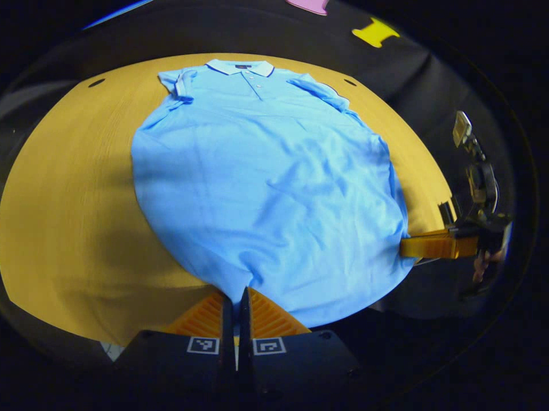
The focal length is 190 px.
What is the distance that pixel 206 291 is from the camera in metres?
0.13

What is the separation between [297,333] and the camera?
7.6 cm

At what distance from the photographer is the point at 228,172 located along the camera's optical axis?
18.4cm

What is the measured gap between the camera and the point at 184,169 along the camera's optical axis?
17.0cm

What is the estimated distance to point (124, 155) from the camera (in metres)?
0.15

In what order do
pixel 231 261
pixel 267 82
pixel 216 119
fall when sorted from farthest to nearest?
pixel 267 82 → pixel 216 119 → pixel 231 261

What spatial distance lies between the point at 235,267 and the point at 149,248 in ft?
0.26

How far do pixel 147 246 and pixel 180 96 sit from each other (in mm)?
242

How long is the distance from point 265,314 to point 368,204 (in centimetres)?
20.1

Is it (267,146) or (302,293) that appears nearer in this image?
(302,293)

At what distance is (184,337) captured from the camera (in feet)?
0.18

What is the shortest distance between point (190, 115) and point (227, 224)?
0.594 feet

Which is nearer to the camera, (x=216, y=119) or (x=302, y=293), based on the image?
(x=302, y=293)

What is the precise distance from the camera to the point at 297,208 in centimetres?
19.0

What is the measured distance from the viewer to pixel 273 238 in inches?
6.64

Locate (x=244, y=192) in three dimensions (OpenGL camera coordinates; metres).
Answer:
(-0.030, 0.015, -0.182)

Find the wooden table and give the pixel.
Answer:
(67, 199)

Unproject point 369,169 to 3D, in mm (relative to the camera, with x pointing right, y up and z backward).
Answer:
(154, 64, -262)

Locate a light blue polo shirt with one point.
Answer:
(267, 182)
